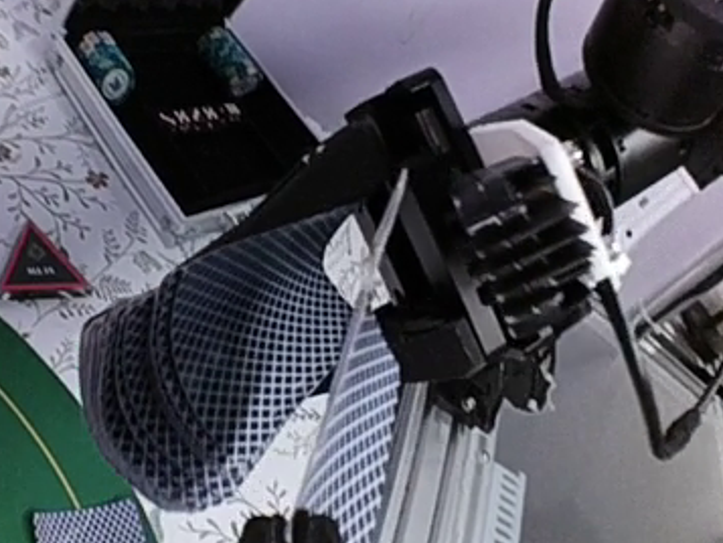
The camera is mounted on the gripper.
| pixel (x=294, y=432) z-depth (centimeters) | 46.5 |
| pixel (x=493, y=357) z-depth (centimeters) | 21.8 |
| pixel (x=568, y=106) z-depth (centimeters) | 23.6 |
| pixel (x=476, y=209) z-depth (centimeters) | 14.0 |
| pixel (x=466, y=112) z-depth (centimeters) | 73.9 |
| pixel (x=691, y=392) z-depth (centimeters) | 88.6 |
